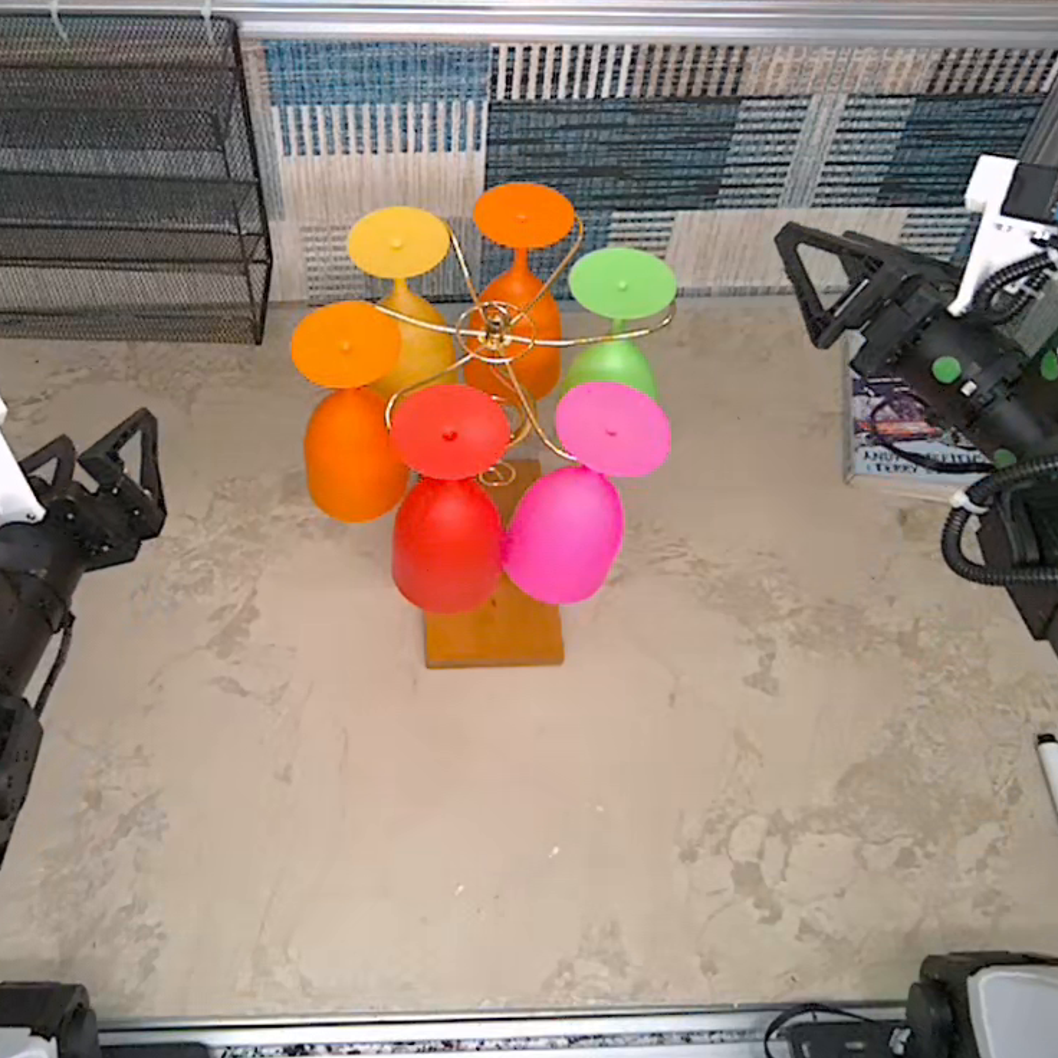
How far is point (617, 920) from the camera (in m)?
0.828
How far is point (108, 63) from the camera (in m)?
1.023
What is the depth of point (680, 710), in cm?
93.7
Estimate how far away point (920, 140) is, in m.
1.122
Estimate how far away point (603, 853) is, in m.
0.854
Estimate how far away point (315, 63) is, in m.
1.038
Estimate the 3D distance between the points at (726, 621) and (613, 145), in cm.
48.9
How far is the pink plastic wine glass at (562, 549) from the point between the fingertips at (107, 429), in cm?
33.1
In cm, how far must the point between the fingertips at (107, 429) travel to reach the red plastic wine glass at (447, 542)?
24.6
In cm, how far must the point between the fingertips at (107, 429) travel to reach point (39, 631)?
16.3
